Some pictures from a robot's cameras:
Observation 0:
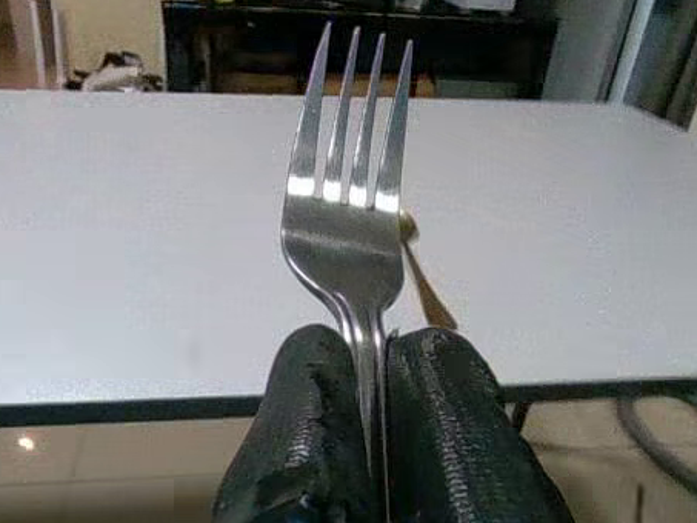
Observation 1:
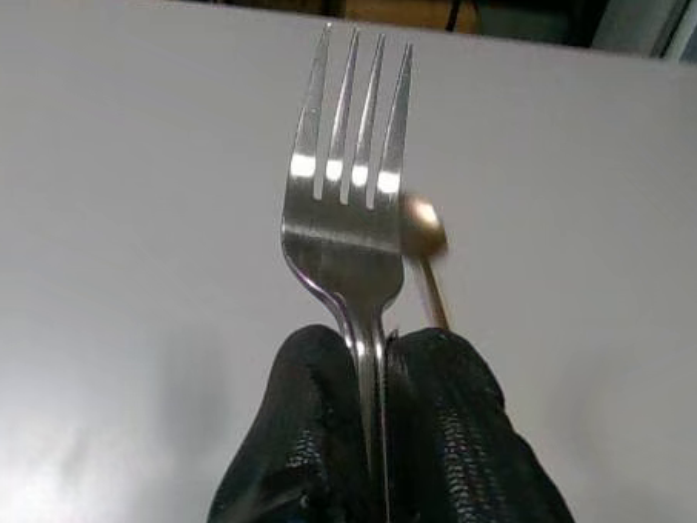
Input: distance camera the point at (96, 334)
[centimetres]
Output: Its depth is about 27.5 centimetres.
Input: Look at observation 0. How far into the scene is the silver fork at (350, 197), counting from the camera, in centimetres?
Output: Roughly 13.5 centimetres from the viewpoint.
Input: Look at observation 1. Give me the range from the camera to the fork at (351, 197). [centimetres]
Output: Maybe 13.0 centimetres.
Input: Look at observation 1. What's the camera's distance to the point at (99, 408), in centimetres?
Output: It's roughly 24.3 centimetres from the lens.
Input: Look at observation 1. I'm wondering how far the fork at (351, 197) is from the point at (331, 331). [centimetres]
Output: 4.5 centimetres
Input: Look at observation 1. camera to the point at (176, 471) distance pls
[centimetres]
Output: Its depth is about 22.6 centimetres.
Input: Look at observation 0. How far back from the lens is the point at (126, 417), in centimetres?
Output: Its depth is about 31.6 centimetres.
